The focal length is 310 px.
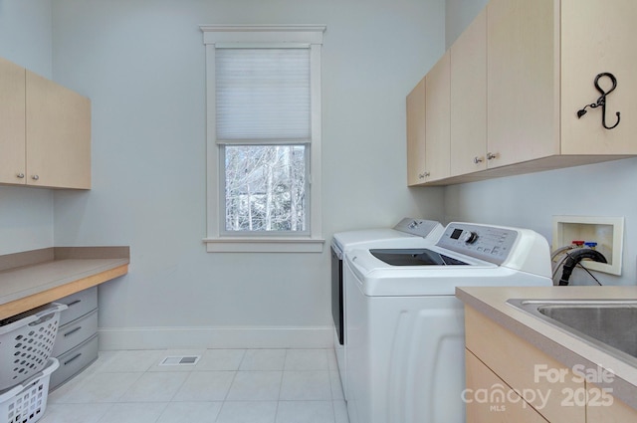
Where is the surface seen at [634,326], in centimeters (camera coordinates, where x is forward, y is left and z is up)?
(82, -83, -30)

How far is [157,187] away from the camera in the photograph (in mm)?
2455

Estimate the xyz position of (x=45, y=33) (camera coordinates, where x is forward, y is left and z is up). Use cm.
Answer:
(239, 209, 136)

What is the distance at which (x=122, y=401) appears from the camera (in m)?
1.81

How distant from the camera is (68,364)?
6.66 feet

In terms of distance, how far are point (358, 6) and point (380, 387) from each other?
8.56 feet

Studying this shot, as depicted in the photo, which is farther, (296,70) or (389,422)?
(296,70)

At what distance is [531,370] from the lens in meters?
0.70

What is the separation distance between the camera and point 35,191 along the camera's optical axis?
2.30 metres

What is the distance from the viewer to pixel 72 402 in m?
1.81

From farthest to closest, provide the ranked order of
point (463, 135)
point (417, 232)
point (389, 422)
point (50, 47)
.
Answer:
point (50, 47)
point (417, 232)
point (463, 135)
point (389, 422)

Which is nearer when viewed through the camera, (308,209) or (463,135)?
(463,135)

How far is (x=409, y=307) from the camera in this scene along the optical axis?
1.11 meters

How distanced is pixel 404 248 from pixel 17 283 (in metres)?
2.12

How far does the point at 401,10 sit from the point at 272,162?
5.15 feet

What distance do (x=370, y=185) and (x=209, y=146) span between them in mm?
1303

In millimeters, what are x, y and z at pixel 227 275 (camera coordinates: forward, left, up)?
(2467, 718, -502)

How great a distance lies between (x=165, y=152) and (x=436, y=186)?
85.1 inches

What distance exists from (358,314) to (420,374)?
12.0 inches

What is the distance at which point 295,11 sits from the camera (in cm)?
244

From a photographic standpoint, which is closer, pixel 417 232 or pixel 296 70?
pixel 417 232

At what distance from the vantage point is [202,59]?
2.45 metres

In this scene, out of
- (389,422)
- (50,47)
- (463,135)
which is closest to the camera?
(389,422)
